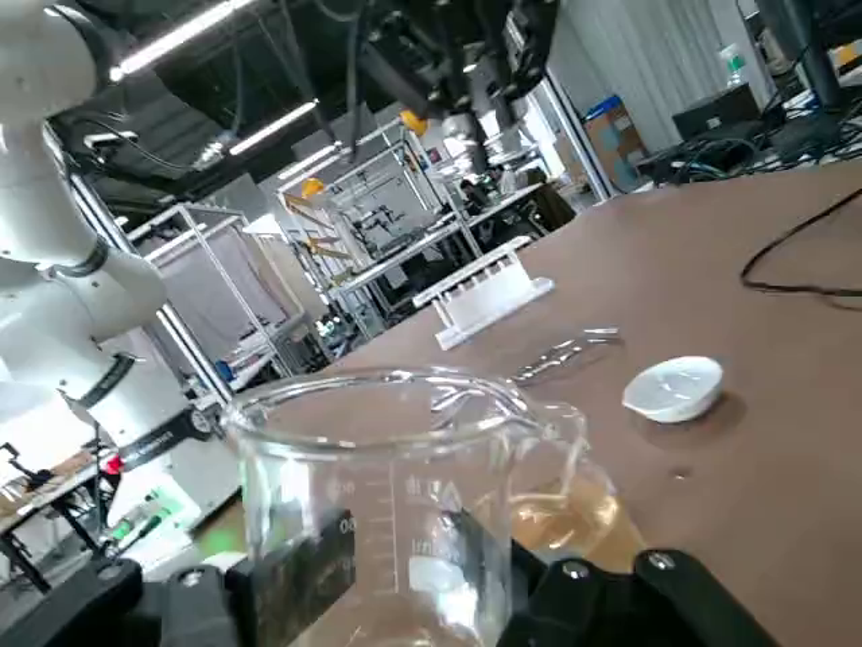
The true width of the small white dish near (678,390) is 0.07 metres.
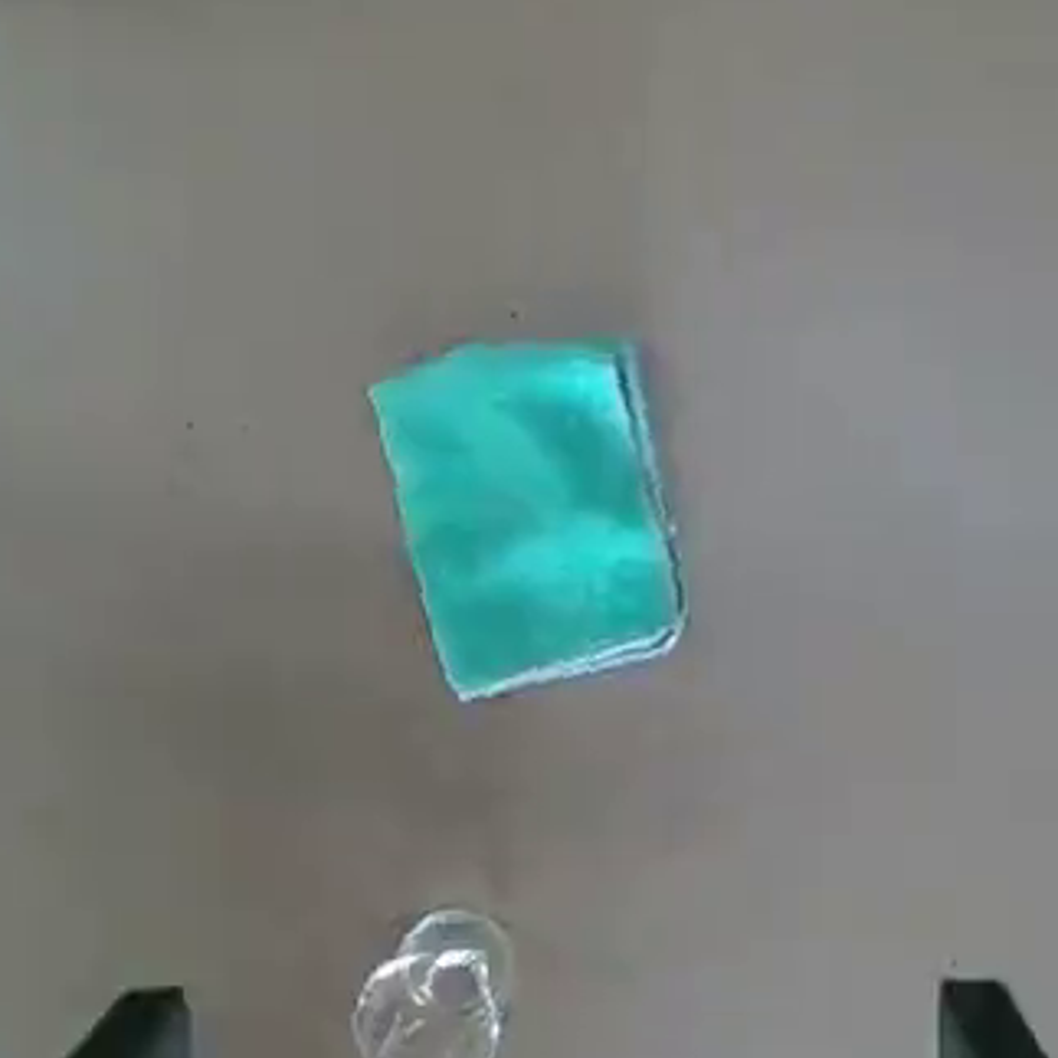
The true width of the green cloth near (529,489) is 0.11 metres.
